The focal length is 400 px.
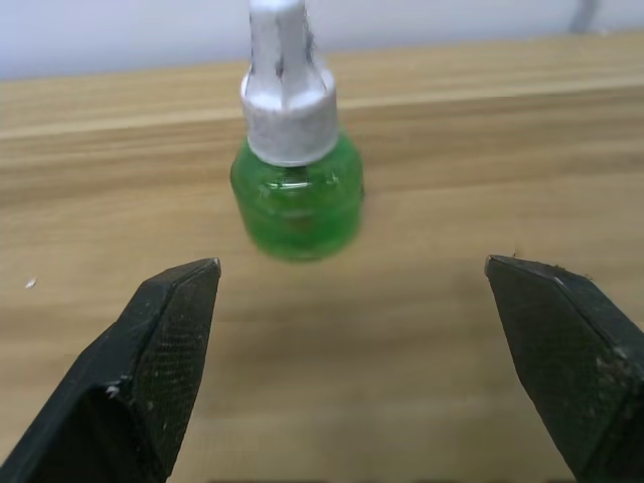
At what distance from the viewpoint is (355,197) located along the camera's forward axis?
0.418 feet

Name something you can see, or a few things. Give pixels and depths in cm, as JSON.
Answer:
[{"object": "liquid bottle", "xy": [295, 191], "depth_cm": 11.5}]

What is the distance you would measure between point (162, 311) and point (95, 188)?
125mm

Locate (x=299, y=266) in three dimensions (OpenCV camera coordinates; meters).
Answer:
(-0.009, 0.008, 0.133)

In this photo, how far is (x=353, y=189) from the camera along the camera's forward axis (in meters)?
0.125

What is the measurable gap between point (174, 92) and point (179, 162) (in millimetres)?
57

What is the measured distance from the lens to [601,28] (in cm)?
23.5

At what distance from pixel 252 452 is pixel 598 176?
15.9 cm

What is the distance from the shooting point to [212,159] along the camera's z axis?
0.174 meters

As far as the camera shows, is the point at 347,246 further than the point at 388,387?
Yes

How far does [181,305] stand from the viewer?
75mm

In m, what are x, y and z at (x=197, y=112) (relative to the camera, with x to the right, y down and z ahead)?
(-0.064, -0.064, 0.196)

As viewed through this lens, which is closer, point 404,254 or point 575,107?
point 404,254

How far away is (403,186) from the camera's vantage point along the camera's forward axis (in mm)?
155

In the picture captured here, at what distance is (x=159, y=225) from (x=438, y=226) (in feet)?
0.339

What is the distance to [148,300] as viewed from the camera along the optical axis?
7.0 centimetres

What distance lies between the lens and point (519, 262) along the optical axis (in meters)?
0.092

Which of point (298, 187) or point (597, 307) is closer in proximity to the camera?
point (597, 307)
